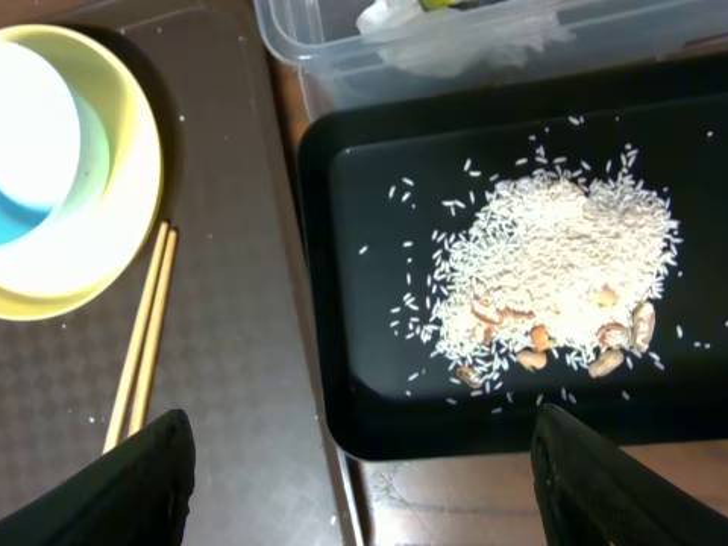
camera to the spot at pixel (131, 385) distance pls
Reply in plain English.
Looking through the camera, the spot at pixel (131, 385) is about 31.2 centimeters away.

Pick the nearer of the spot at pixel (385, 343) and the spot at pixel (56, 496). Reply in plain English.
Of the spot at pixel (56, 496) and the spot at pixel (385, 343), the one nearer the lens is the spot at pixel (56, 496).

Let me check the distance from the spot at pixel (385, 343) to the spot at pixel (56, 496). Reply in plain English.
Going straight from the spot at pixel (385, 343) to the spot at pixel (56, 496) covers 23.9 centimeters.

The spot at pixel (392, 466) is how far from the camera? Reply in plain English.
The distance between the camera and the spot at pixel (392, 466) comes out to 29.6 centimeters.

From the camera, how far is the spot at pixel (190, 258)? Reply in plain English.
The spot at pixel (190, 258) lies at roughly 30.9 centimeters from the camera.

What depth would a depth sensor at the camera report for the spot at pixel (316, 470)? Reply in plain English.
Measured from the camera, the spot at pixel (316, 470) is 29.9 centimeters away.

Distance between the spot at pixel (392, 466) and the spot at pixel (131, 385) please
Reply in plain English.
As the crow flies, the spot at pixel (392, 466) to the spot at pixel (131, 385) is 17.3 centimeters.

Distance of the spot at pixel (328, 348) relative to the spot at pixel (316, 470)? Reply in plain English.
In the real scene, the spot at pixel (316, 470) and the spot at pixel (328, 348) are separated by 8.0 centimeters, point to point.

